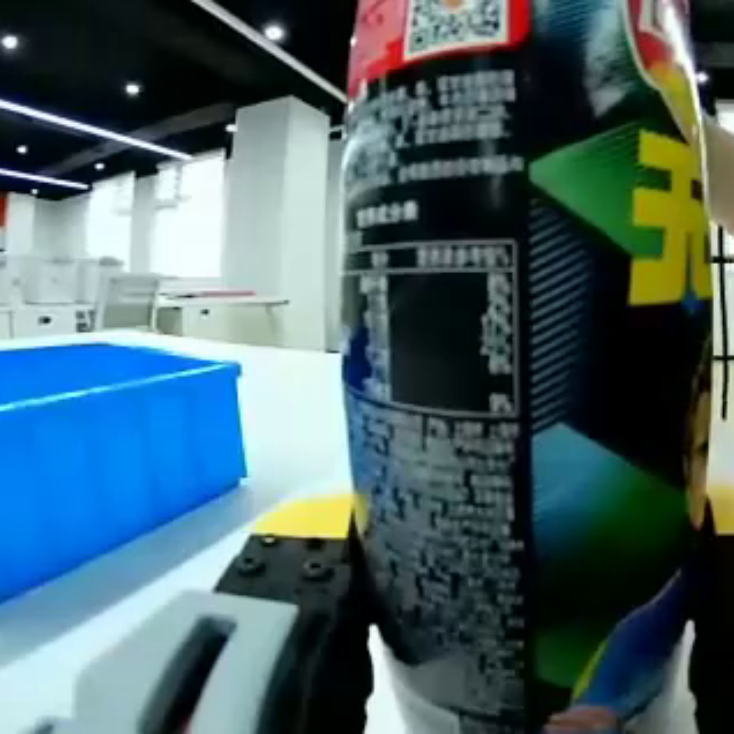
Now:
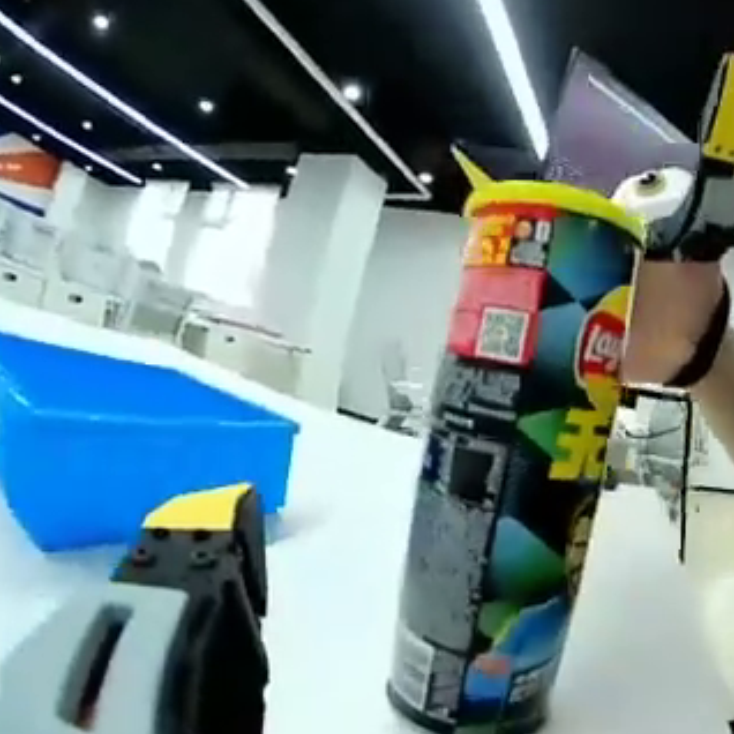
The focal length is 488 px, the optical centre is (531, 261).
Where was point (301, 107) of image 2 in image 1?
[225, 63]
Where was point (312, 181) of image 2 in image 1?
[254, 131]
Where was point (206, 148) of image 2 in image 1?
[142, 132]
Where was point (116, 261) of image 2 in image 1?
[74, 268]
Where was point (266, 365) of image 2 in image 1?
[245, 328]
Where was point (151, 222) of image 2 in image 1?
[106, 223]
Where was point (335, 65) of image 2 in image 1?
[251, 10]
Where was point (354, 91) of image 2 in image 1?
[275, 30]
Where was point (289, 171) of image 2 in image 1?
[229, 130]
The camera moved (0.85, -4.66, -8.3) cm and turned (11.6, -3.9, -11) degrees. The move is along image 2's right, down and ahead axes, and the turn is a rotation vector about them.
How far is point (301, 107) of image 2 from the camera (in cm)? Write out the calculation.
Same point in image 1: (225, 63)
Lens distortion: too large to triangulate
Depth ≈ 389.4 cm
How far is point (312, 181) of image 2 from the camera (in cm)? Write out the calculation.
Same point in image 1: (254, 131)
Lens distortion: too large to triangulate
Depth ≈ 437.3 cm
